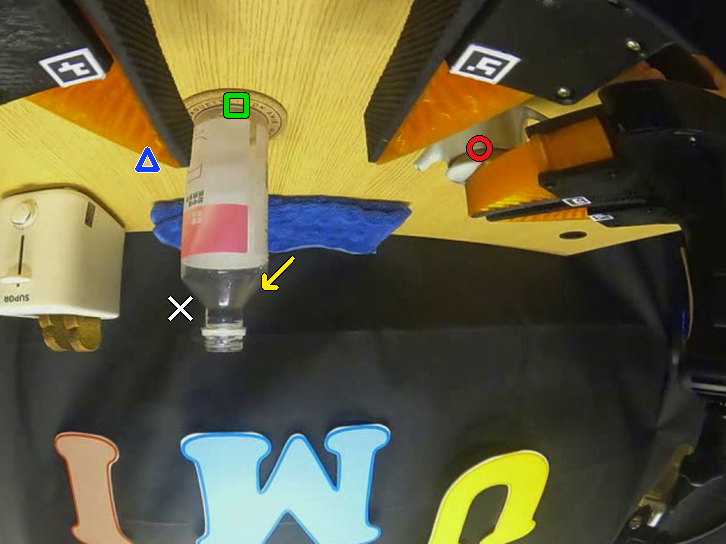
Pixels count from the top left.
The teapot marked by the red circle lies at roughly 8.7 in from the camera.
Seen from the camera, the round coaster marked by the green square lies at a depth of 9.8 in.
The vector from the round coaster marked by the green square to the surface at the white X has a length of 16.6 in.
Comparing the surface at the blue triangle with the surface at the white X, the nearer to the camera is the surface at the blue triangle.
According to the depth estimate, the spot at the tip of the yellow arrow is 23.3 in from the camera.
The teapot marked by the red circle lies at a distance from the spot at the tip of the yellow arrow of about 18.0 in.
